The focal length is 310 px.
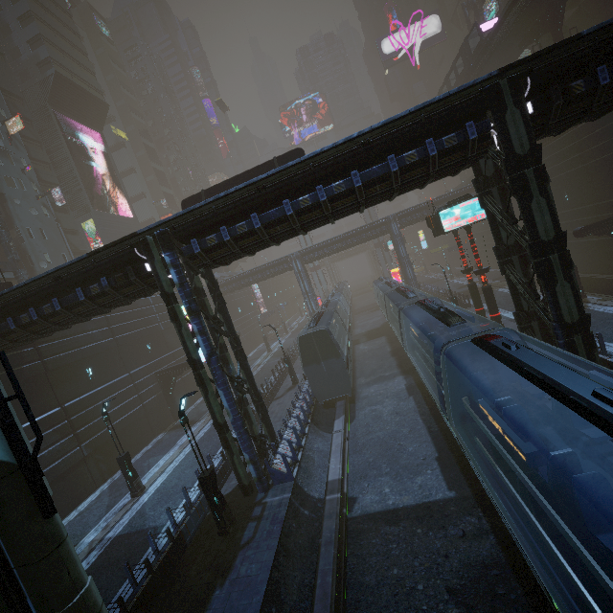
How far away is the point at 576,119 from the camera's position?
10750mm

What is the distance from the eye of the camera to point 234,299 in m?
51.0

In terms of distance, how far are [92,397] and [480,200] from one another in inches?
1040

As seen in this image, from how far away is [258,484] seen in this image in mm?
13398

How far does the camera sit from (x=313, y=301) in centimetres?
4231

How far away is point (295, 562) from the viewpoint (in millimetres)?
10344

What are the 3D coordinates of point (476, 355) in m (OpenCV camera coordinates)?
(5.21, 1.51, 9.40)

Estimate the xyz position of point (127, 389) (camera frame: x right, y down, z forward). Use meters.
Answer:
(-14.38, 6.67, 24.67)

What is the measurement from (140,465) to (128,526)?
7.41 m

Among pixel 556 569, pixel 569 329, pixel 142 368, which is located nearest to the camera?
pixel 556 569

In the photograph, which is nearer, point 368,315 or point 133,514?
point 133,514

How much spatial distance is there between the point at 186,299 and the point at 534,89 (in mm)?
14299

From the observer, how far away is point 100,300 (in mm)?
13602

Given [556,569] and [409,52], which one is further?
[409,52]

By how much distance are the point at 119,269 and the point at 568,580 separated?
16263 mm

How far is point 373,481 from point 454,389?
651cm

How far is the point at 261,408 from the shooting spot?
1556cm

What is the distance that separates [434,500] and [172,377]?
935 inches

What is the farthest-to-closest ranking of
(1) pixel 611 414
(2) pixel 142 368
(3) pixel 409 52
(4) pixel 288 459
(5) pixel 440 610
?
1. (3) pixel 409 52
2. (2) pixel 142 368
3. (4) pixel 288 459
4. (5) pixel 440 610
5. (1) pixel 611 414

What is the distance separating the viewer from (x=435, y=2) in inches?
2584

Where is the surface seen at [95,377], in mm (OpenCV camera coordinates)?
(-15536, 5249, 22547)

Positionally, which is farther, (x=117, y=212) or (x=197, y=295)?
(x=117, y=212)

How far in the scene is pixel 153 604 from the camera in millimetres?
9875
